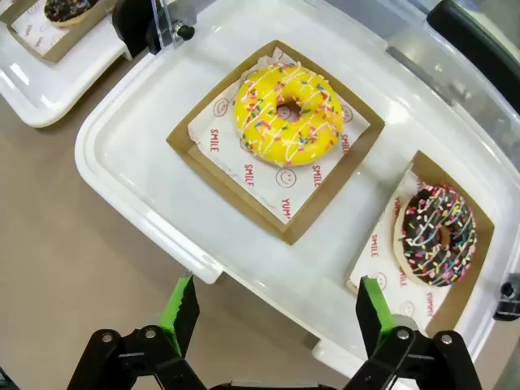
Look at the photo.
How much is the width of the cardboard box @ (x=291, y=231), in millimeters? 135
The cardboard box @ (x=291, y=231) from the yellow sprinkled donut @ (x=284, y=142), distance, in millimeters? 72
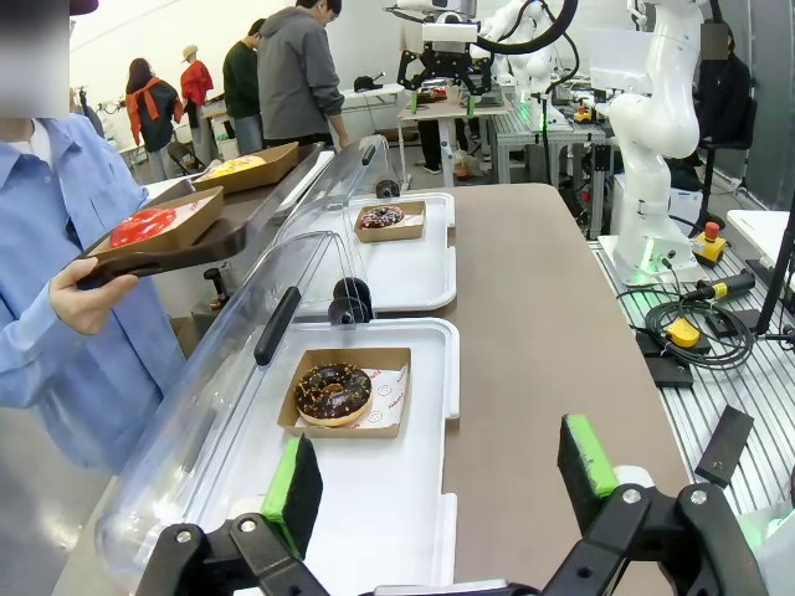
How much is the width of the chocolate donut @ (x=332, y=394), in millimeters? 90
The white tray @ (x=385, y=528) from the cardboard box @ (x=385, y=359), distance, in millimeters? 229
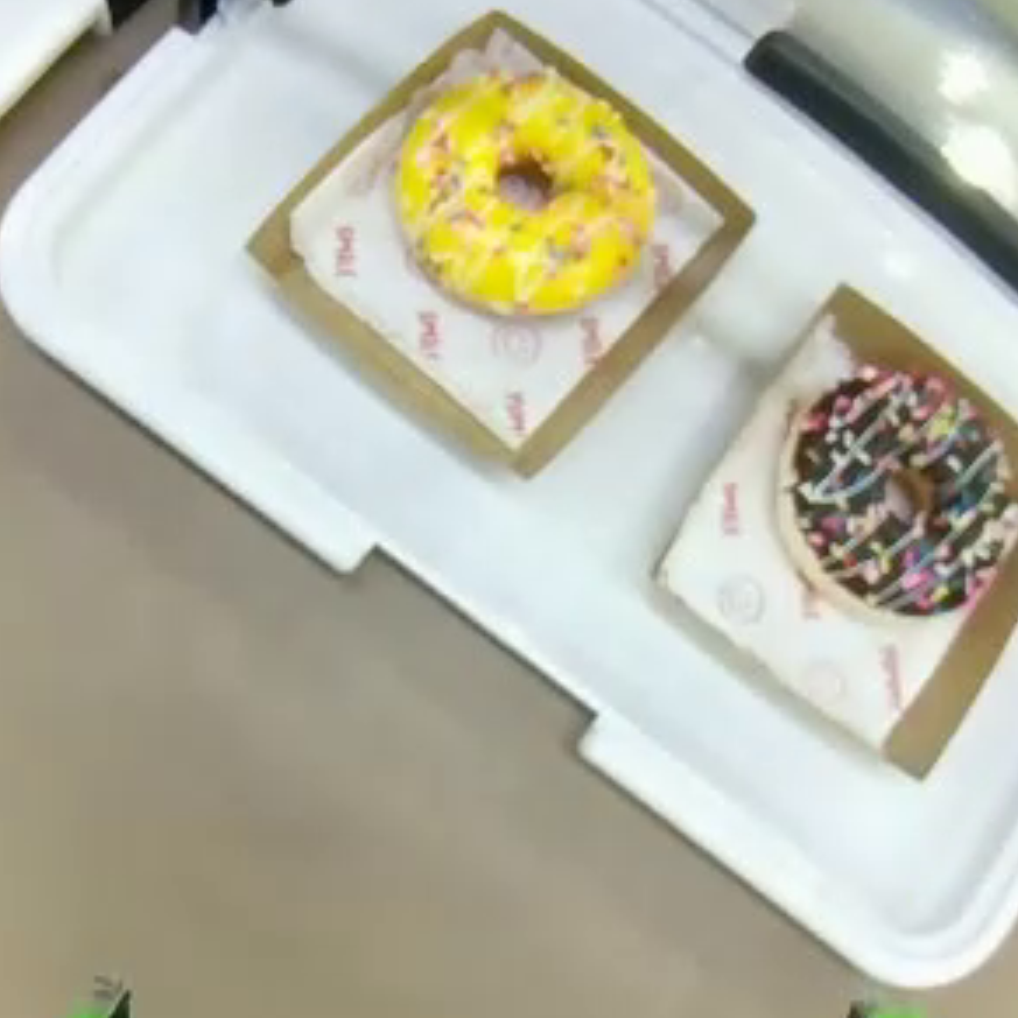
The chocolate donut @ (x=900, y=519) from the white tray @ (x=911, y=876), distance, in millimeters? 135
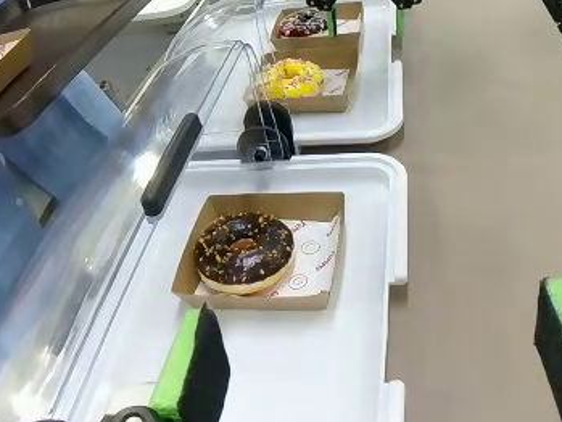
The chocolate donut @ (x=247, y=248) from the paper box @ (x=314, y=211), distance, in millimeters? 83
